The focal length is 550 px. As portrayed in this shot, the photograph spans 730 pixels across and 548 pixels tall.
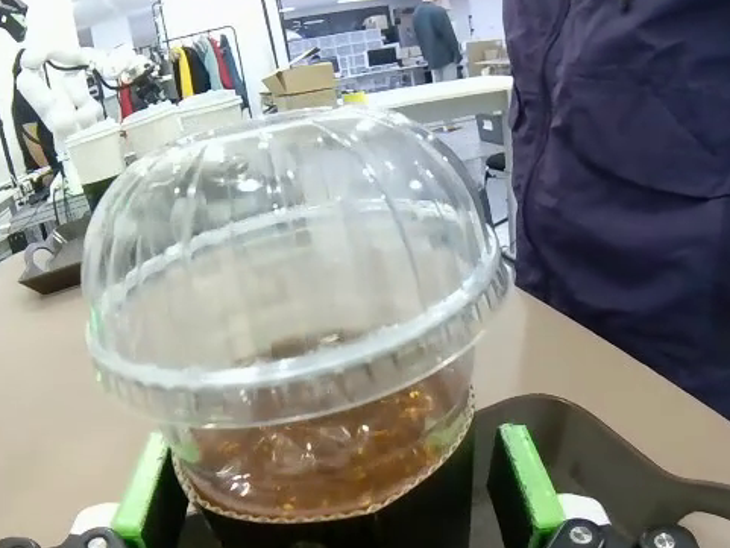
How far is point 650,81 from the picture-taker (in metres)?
0.37

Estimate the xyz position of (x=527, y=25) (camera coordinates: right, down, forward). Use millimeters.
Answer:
(151, -230, 459)

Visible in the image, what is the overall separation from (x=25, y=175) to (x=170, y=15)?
8.972 feet

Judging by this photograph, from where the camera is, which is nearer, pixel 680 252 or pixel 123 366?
pixel 123 366

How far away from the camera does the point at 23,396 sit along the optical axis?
386 mm

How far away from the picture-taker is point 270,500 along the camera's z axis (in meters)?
0.09

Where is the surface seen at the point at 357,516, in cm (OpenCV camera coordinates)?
(-0.1, 4.4, 9.2)

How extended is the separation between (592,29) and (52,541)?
50.8 centimetres

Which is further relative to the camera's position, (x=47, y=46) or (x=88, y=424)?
(x=47, y=46)

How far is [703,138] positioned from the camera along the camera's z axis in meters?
0.36

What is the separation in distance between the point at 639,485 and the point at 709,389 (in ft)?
1.03

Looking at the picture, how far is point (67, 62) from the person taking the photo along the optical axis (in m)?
2.03

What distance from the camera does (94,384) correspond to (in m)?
0.39

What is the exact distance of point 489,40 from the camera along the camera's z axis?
644.3 cm

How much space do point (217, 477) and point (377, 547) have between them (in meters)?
0.03

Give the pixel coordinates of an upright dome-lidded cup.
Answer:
(299, 362)

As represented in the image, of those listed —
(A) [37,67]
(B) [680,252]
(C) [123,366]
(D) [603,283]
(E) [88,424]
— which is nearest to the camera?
(C) [123,366]

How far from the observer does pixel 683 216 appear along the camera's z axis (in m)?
0.39
